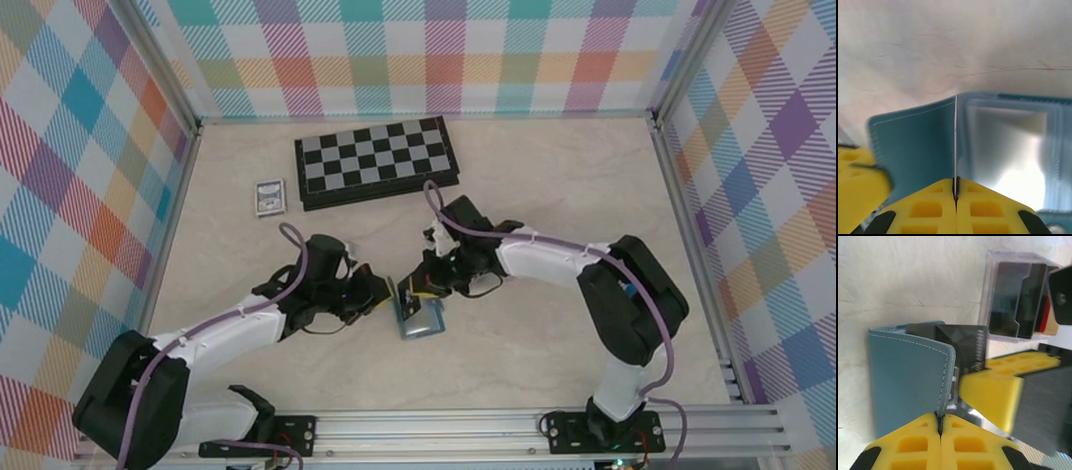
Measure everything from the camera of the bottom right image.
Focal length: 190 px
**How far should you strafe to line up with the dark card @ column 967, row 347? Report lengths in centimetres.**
Right by 1.8 centimetres

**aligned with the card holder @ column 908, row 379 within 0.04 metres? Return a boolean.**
True

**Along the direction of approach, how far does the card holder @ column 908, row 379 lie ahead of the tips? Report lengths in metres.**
About 0.028 metres

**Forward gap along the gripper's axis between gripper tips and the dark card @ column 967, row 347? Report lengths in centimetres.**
About 4.6 centimetres

